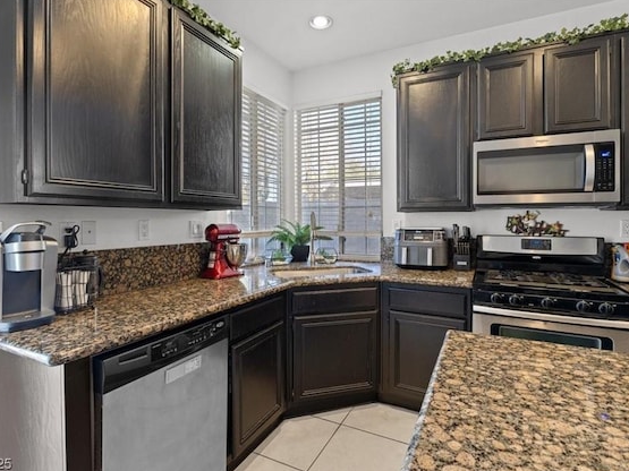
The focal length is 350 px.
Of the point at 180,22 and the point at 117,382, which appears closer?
the point at 117,382

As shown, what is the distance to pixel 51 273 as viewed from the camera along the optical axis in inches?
53.2

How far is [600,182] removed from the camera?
2.09 meters

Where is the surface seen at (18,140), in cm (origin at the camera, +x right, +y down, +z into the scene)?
(-102, -33, 120)

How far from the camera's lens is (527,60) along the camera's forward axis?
2.28 metres

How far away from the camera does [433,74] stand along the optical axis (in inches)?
100

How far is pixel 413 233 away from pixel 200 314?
1.72 meters

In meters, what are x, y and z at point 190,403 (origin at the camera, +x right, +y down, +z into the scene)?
(-0.52, 0.70, 1.47)

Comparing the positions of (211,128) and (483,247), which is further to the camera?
(483,247)

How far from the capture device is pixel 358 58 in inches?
126

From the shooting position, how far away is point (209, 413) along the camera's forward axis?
5.13ft

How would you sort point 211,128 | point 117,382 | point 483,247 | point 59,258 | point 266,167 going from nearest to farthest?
point 117,382 → point 59,258 → point 211,128 → point 483,247 → point 266,167

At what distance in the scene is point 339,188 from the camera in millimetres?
3347

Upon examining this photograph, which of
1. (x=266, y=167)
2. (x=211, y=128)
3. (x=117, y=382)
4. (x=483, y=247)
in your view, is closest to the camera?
(x=117, y=382)

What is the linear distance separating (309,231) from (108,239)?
1696mm

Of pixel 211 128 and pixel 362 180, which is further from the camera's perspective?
pixel 362 180

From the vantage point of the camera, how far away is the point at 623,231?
7.73 ft

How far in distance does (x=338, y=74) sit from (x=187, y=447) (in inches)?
122

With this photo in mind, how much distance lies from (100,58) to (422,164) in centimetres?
205

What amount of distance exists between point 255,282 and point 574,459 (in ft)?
5.93

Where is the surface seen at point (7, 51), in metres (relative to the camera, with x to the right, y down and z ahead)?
(-1.07, -0.64, 1.22)

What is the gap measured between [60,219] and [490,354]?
181 centimetres

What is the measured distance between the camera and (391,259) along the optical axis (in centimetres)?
308
